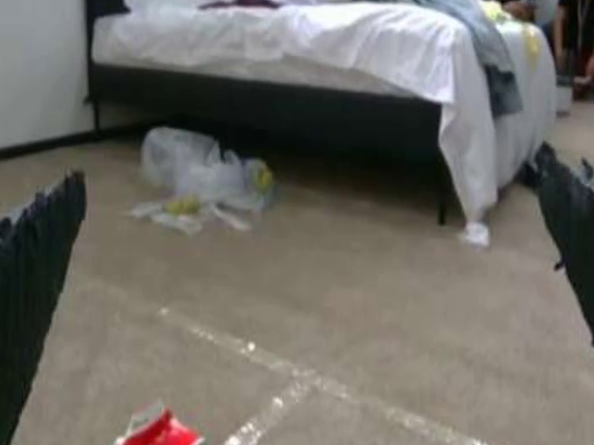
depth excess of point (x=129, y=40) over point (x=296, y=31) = 1.8ft
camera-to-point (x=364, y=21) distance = 6.8ft
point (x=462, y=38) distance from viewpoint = 6.1ft
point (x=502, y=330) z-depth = 4.4ft
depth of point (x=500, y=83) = 6.7ft
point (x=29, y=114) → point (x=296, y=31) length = 4.6ft
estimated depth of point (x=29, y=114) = 8.8ft
